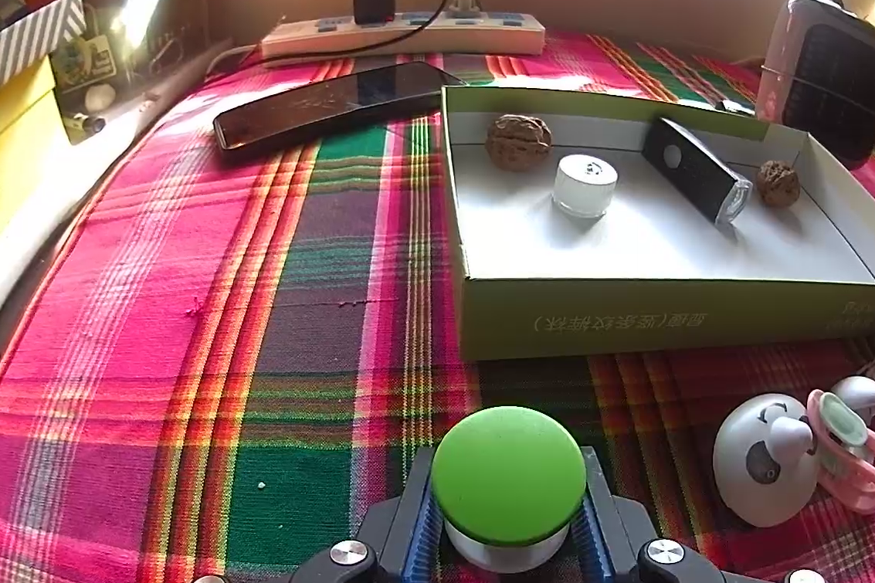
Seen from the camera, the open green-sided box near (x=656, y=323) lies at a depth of 14.8cm.
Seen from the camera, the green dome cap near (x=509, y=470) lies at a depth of 9.9cm.
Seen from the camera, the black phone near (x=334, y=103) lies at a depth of 25.1cm.
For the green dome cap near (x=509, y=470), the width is 3.3cm.
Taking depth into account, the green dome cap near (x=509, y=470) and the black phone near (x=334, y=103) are 25.3cm apart.
